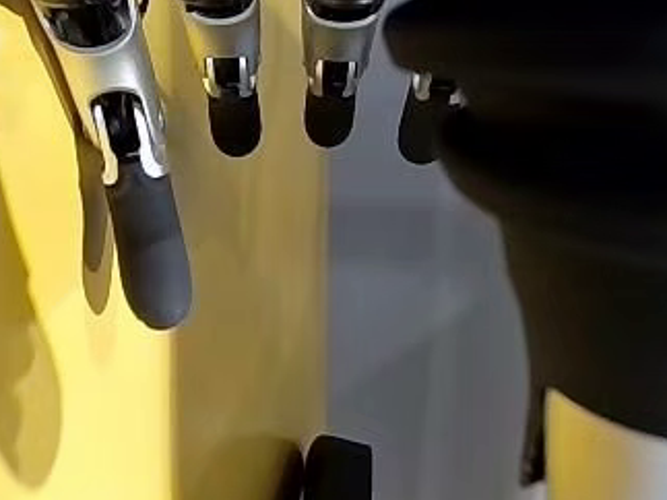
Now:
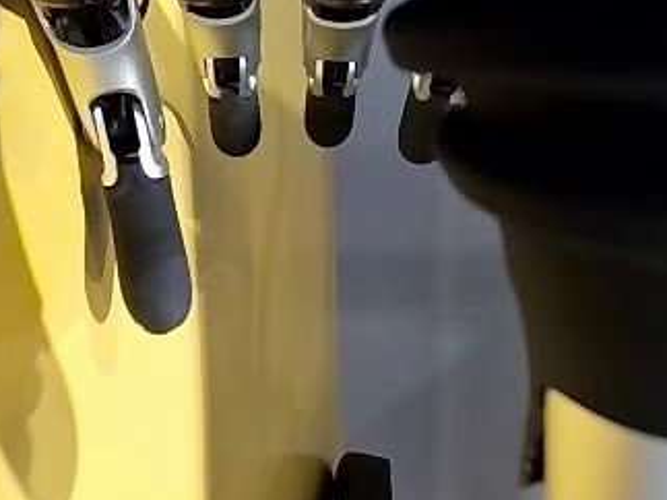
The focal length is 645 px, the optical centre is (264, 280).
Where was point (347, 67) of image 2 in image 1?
on the gripper
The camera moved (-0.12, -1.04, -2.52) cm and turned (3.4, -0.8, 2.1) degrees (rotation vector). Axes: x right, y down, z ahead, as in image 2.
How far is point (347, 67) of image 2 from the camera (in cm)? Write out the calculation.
Match in image 1: it moves with the camera, so can't triangulate
Depth by eye ≈ 17.7 cm
